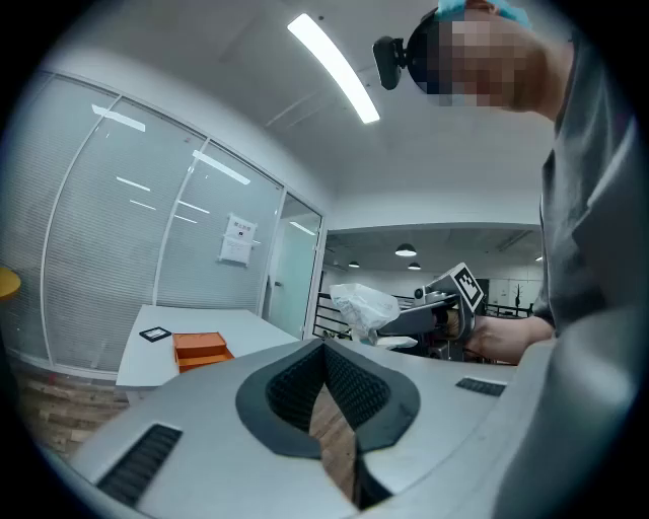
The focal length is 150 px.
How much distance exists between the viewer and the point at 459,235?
432.8 centimetres

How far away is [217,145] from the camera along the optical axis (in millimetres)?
1173

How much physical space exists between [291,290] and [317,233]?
106.9 cm

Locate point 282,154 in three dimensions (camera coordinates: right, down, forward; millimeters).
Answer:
(-597, -1460, 1845)

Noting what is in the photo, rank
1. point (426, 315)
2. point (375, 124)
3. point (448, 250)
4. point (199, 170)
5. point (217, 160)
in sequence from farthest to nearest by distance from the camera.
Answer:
1. point (448, 250)
2. point (375, 124)
3. point (217, 160)
4. point (199, 170)
5. point (426, 315)

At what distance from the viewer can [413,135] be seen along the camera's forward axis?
1.863 m

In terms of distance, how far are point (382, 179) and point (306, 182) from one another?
4.203 ft

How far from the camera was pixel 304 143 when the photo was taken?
85.18 inches

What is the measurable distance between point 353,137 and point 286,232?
1954 millimetres

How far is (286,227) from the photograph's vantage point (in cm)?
211.4

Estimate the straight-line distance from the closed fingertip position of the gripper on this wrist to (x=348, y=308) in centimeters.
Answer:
6.2

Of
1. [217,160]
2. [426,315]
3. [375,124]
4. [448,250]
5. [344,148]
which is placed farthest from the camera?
[448,250]

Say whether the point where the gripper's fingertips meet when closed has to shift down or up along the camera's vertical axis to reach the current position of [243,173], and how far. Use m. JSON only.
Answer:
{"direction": "up", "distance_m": 1.015}

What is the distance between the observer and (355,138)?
215.2 centimetres

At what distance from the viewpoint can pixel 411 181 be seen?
6.771 ft

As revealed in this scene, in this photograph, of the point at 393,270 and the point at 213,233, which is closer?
the point at 213,233

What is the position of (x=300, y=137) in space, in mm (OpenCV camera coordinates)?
(-401, -1985, 2082)

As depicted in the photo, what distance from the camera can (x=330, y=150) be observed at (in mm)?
2492

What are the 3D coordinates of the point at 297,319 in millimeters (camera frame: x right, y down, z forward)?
(-450, 986, 2366)

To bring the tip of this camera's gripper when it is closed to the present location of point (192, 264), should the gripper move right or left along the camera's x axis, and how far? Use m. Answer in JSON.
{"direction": "left", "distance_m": 1.211}

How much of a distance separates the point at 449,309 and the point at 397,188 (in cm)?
253.7

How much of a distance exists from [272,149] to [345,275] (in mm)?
5348

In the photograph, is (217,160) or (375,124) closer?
(217,160)

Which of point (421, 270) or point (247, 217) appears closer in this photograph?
point (247, 217)

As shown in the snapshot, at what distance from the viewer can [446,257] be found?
15.922 ft

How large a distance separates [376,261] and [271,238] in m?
4.961

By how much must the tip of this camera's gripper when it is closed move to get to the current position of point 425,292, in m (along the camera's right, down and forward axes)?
(0.158, 0.002, 0.115)
